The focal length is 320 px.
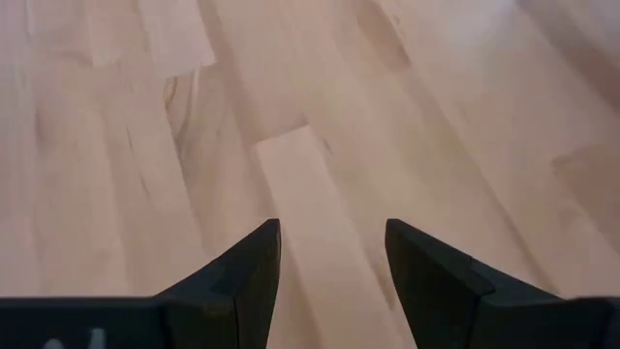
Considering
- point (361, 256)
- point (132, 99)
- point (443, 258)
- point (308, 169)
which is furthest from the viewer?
point (132, 99)

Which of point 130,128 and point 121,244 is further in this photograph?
point 130,128

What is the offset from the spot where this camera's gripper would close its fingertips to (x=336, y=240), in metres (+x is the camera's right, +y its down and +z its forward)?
(0.006, 0.020, 0.082)

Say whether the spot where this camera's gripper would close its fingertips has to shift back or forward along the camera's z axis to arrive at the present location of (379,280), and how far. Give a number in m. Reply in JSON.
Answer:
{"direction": "forward", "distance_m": 0.073}

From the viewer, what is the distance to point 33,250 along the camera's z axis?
19.3 cm

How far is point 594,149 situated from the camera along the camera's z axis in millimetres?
209

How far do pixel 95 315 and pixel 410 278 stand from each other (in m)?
0.075

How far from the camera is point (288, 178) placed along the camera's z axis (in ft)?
0.677

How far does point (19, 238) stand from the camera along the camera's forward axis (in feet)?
0.643

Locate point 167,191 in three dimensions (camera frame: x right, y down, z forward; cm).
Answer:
(-9.2, 1.0, 20.5)

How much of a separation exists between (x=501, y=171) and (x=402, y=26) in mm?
134

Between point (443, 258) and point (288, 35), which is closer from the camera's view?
point (443, 258)

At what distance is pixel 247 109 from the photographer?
0.741ft

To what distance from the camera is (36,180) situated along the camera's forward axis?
0.689ft

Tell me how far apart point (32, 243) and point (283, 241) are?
0.156m

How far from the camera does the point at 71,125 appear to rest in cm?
22.4

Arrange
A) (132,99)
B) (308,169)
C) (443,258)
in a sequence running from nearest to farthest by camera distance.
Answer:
1. (443,258)
2. (308,169)
3. (132,99)

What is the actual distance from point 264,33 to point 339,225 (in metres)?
0.163

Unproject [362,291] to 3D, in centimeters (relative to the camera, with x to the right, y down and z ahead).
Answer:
(3.1, 6.5, 18.1)

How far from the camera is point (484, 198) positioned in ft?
0.652

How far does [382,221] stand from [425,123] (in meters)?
0.077

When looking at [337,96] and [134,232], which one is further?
[337,96]

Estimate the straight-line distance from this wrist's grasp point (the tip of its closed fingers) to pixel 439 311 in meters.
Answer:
0.043

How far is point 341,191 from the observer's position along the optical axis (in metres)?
0.202

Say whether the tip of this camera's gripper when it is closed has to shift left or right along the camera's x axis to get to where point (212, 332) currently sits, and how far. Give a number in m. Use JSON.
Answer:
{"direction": "left", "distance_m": 0.025}

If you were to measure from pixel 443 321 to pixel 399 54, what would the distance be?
21.4 centimetres

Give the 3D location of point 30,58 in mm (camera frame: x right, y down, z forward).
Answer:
(-220, -93, 248)
